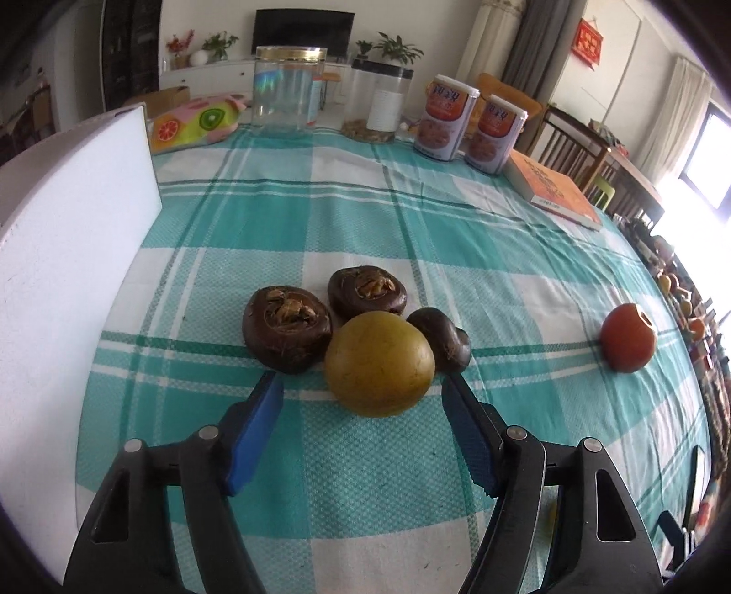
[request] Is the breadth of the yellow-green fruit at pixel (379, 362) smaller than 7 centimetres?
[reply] yes
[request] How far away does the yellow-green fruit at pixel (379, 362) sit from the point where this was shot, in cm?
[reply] ~10.8 centimetres
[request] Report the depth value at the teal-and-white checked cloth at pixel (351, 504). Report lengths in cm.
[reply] ~10.4 centimetres
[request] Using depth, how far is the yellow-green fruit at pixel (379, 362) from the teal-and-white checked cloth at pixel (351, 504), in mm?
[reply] ~69 millimetres
